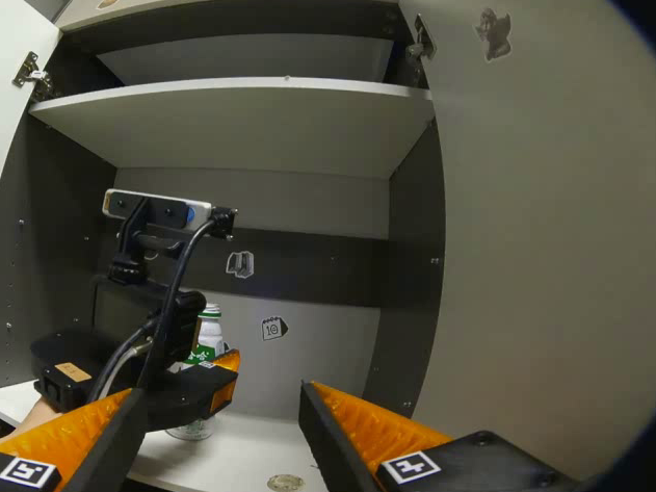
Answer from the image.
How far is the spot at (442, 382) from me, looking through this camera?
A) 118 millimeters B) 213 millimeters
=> B
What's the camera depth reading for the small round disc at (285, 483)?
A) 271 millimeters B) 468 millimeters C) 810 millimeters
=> A
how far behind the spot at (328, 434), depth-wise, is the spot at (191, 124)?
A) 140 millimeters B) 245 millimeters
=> B
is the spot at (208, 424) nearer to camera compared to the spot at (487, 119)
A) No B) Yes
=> A
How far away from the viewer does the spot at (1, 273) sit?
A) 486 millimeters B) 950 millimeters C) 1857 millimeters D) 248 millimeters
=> D
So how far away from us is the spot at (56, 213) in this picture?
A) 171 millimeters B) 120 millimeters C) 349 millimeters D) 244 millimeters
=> C
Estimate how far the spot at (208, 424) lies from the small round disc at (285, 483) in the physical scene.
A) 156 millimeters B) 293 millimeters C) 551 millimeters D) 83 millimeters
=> A
